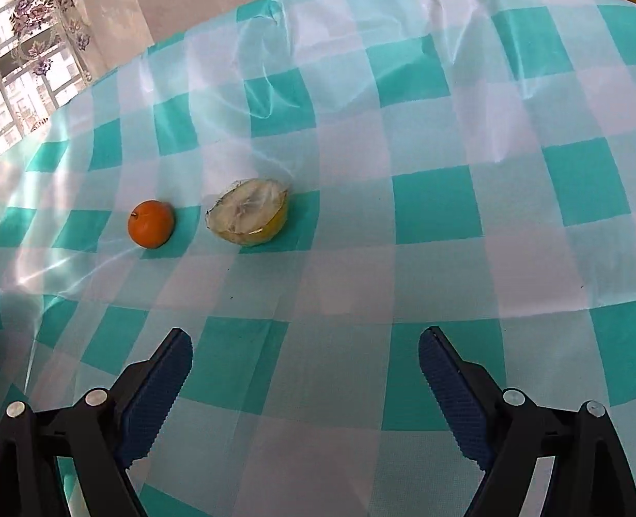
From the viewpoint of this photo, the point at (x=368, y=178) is 0.227 m away.
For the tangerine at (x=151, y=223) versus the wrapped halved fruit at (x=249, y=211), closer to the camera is the wrapped halved fruit.
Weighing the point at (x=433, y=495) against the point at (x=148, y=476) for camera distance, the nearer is the point at (x=433, y=495).
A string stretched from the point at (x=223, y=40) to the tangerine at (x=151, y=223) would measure 0.176 m.
